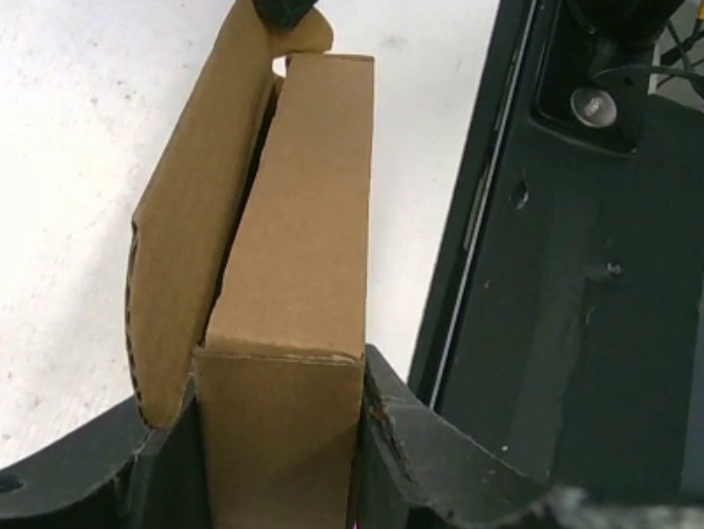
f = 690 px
pixel (x=21, y=290) or pixel (x=216, y=301) farther away: Pixel (x=21, y=290)
camera range to pixel (x=162, y=357): 0.096m
depth to pixel (x=539, y=185): 0.412m
